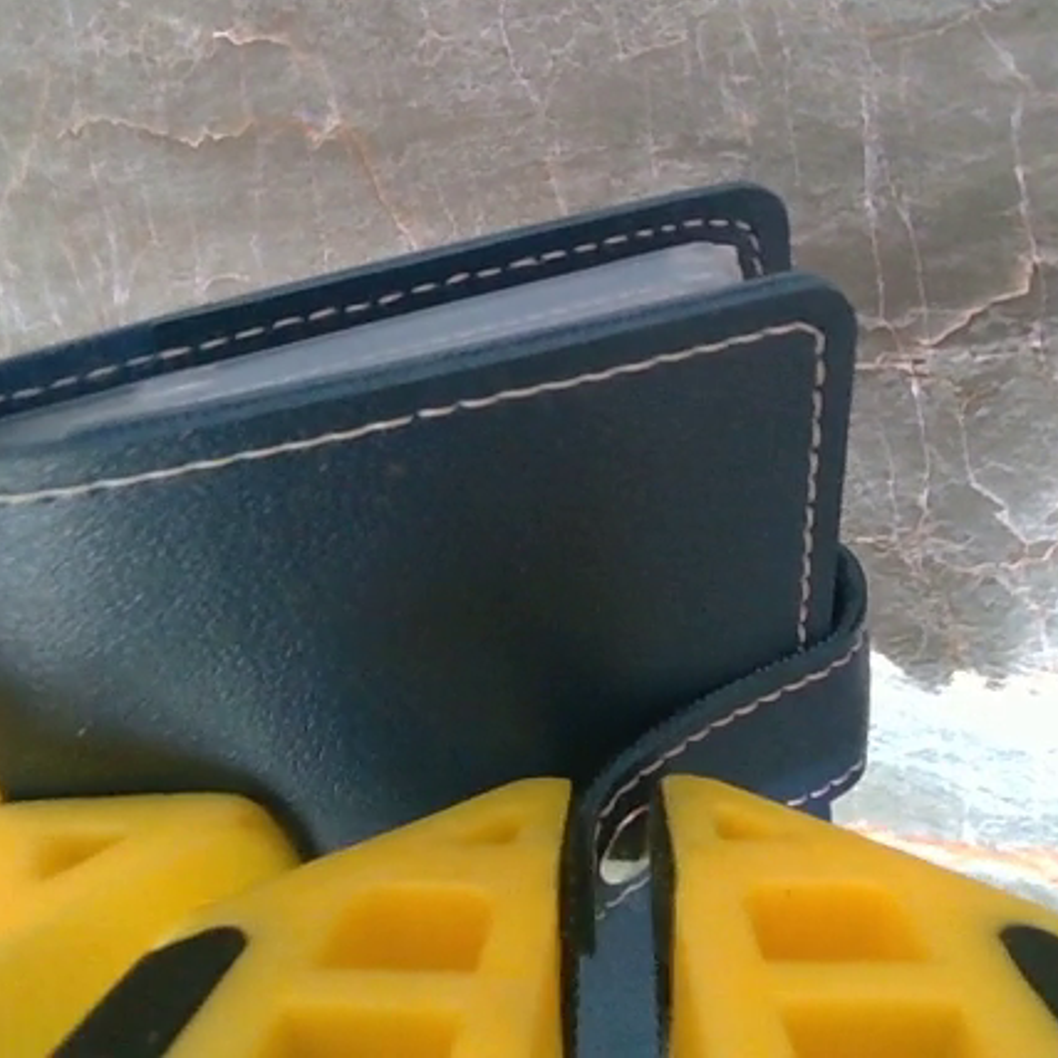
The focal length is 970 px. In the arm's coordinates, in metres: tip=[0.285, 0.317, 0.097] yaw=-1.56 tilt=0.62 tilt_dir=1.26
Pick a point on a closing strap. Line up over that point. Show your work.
Closing strap: pixel (771, 724)
Going straight down, the gripper lands at: (896, 564)
Gap right in the picture: about 0.009 m (measured in the arm's xy plane; from this camera angle, the point appears left of the landing spot)
Gap up in the picture: about 0.008 m (measured in the arm's xy plane; from this camera angle, the point appears below the landing spot)
Picture right, in the arm's axes = (cos(yaw), sin(yaw)) = (cos(-1.56), sin(-1.56)) = (0.011, -1.000)
Picture up, in the arm's axes = (-sin(yaw), cos(yaw)) = (1.000, 0.011)
Move = gap right * picture right + gap up * picture up = 0.009 * (0.011, -1.000) + 0.008 * (1.000, 0.011) = (0.008, -0.009) m
New position = tip + move = (0.285, 0.317) + (0.008, -0.009) = (0.293, 0.308) m
Length of the move = sqrt(0.008^2 + (-0.009)^2) = 0.012 m
Lined up before the move (within 0.02 m)? 0.012 < 0.02, so yes
